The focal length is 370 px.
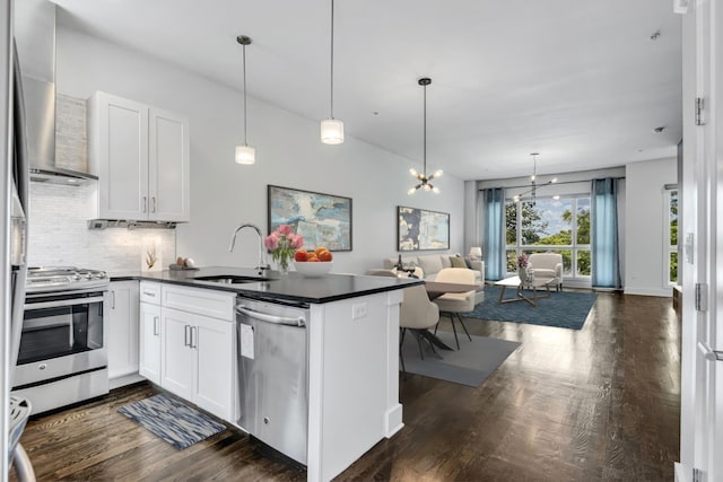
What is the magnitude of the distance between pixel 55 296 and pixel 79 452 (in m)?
0.99

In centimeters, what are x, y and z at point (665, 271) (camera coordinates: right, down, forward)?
(644, 64, 789)

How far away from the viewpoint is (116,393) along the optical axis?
2.85 m

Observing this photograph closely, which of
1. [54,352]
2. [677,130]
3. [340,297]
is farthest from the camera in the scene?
[677,130]

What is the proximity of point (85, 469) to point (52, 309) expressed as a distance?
1.08 meters

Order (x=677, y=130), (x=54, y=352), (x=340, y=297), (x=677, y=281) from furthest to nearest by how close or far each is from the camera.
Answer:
(x=677, y=281)
(x=677, y=130)
(x=54, y=352)
(x=340, y=297)

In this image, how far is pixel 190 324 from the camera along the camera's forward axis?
2.43 meters

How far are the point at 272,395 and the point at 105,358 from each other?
5.19 ft

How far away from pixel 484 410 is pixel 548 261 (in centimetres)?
703

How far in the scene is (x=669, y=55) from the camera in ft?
11.6

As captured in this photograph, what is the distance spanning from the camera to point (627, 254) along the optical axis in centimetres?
830

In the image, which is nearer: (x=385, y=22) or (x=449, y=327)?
(x=385, y=22)

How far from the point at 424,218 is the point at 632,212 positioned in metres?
4.56

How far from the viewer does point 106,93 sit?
125 inches

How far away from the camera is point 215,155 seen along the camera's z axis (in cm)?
407

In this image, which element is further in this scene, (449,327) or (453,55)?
(449,327)

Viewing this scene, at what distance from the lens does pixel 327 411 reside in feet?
5.93

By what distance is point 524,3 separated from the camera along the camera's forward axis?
2783 mm

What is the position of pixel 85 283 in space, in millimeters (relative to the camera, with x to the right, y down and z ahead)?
(-1899, 295, 2564)

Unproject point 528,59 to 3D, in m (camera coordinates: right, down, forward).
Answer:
(1.62, -1.76, 3.62)

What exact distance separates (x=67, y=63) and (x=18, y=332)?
3395 millimetres

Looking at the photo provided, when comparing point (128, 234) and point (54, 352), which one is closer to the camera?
point (54, 352)

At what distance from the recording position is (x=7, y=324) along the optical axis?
0.54 metres
